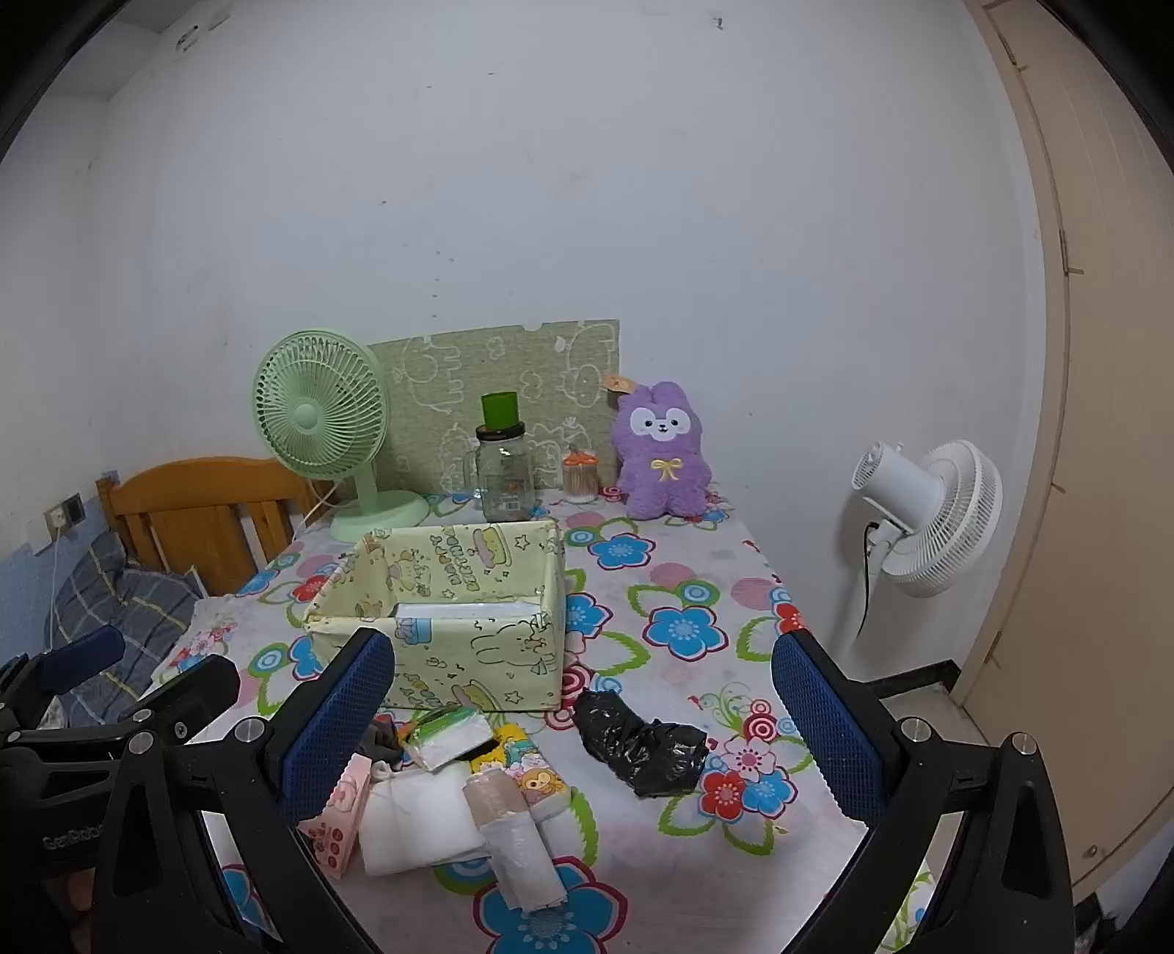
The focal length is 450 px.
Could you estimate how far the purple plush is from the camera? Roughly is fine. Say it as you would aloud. Six hundred thirty-two millimetres
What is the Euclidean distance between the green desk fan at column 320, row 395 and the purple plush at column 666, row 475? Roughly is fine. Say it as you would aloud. Four hundred eighty-seven millimetres
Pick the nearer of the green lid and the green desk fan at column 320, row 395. The green desk fan
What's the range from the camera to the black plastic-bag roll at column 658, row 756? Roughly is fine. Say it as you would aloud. Two hundred forty-seven millimetres
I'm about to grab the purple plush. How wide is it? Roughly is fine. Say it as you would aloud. One hundred twenty millimetres
